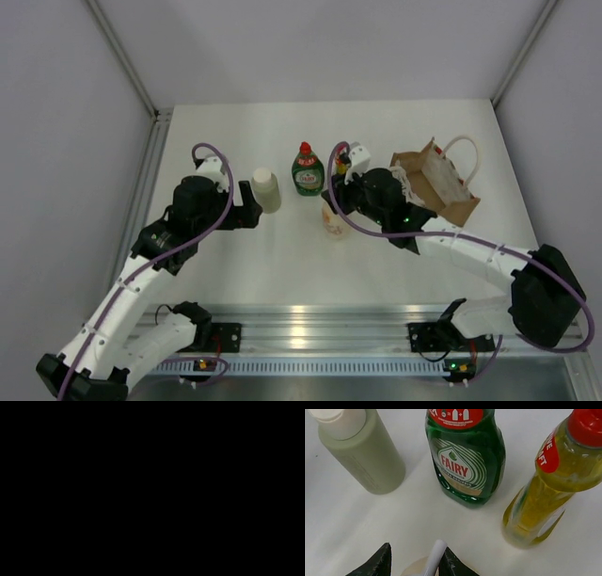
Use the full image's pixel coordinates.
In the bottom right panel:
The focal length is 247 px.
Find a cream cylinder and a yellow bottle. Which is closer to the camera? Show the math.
Cream cylinder: pixel (355, 437), depth ≈ 25.1 cm
Yellow bottle: pixel (559, 468), depth ≈ 16.2 cm
Comparison: 16.2 < 25.1
Answer: yellow bottle
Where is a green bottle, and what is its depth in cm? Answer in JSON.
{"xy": [465, 444], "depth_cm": 21.5}
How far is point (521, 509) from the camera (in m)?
0.217
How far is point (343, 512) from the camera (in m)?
0.366
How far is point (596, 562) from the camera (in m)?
0.281
